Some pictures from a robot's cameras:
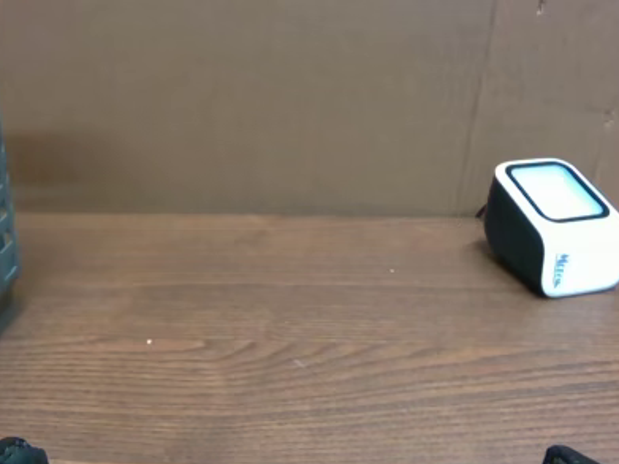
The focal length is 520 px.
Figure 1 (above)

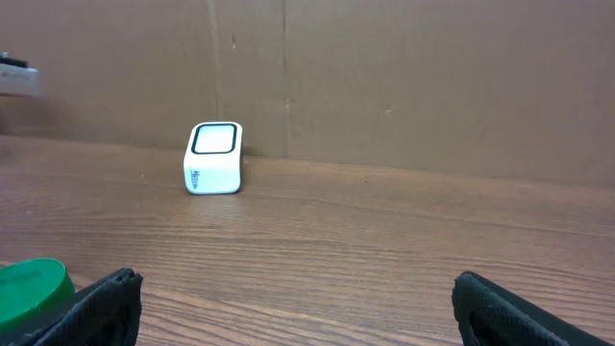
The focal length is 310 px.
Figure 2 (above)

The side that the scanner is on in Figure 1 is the right.
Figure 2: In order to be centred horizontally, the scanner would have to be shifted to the right.
